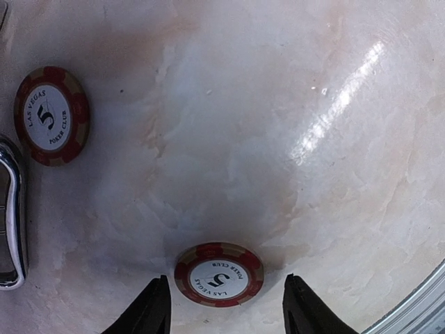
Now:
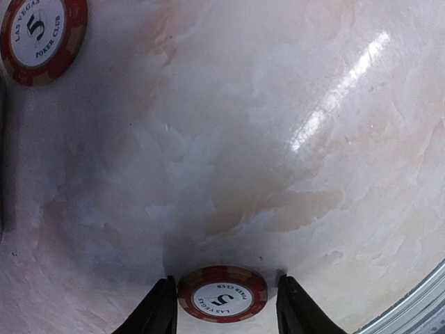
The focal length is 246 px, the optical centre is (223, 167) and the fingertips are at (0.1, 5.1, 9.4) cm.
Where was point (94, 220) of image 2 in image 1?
[109, 266]
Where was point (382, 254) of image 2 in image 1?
[353, 287]
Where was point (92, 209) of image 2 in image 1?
[107, 258]
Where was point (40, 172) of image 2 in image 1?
[62, 228]
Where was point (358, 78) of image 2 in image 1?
[320, 156]
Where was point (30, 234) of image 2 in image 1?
[53, 273]
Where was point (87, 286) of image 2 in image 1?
[105, 313]
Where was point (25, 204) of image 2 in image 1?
[48, 251]
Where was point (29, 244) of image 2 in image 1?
[52, 280]
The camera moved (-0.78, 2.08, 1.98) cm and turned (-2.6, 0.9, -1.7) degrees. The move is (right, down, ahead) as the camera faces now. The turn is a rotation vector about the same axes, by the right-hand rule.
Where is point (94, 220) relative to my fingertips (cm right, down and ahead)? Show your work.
In image 1: (109, 266)
Lens distortion: too large to triangulate
Depth ≈ 8.5 cm
Right of the camera ≈ -5.0 cm
Down from the camera ≈ 2.0 cm
Offset = (right, down, depth) - fingertips = (-5.0, 2.0, 8.5) - (0.1, 5.1, 9.4) = (-5.1, -3.1, -0.9) cm
Between the fingers? no
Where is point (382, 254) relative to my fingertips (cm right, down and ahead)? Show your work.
In image 1: (353, 287)
Lens distortion: too large to triangulate
Depth ≈ 9.3 cm
Right of the camera ≈ 7.4 cm
Down from the camera ≈ 4.0 cm
Offset = (right, down, depth) - fingertips = (7.4, 4.0, 9.3) - (0.1, 5.1, 9.4) = (7.3, -1.1, -0.1) cm
Between the fingers? no
